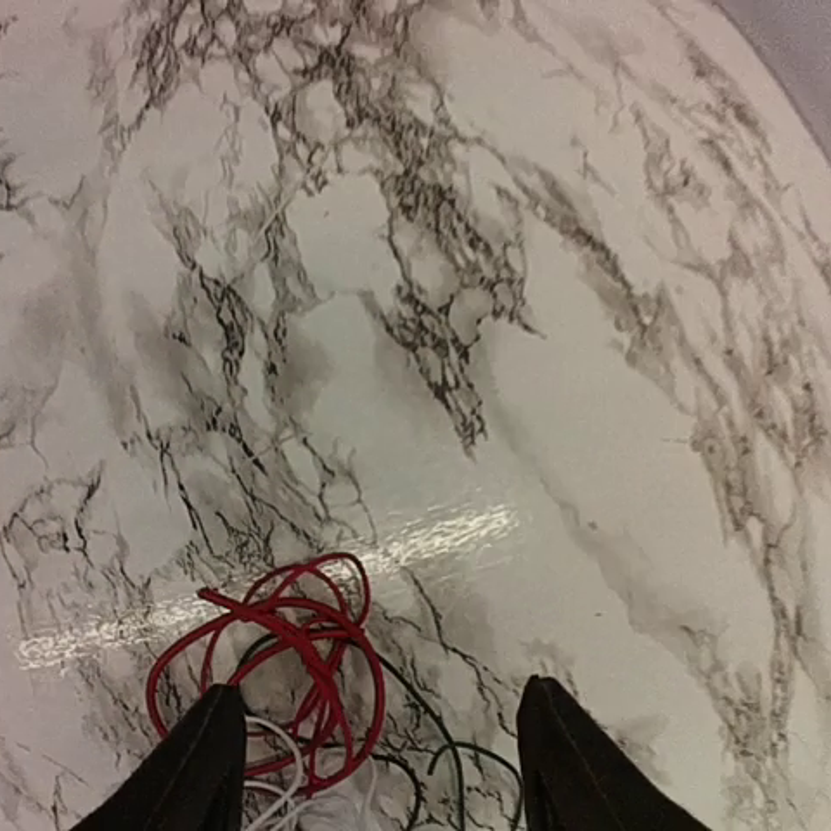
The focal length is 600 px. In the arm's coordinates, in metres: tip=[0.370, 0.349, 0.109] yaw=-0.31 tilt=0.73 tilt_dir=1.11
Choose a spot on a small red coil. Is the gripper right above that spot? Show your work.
Small red coil: pixel (329, 624)
Spot straight below the gripper: (342, 645)
Offset right in the picture ≈ -0.004 m
Offset up in the picture ≈ 0.008 m
Picture right, in the arm's axes = (cos(yaw), sin(yaw)) = (cos(-0.31), sin(-0.31)) = (0.952, -0.305)
Picture up, in the arm's axes = (-sin(yaw), cos(yaw)) = (0.305, 0.952)
Move = offset right × picture right + offset up × picture up = -0.004 × (0.952, -0.305) + 0.008 × (0.305, 0.952) = (-0.001, 0.009) m
Target = tip + move = (0.370, 0.349) + (-0.001, 0.009) = (0.369, 0.358) m
Length of the move = √((-0.001)² + 0.009²) = 0.009 m
Lined up (within 0.02 m)? 0.009 < 0.02, so yes
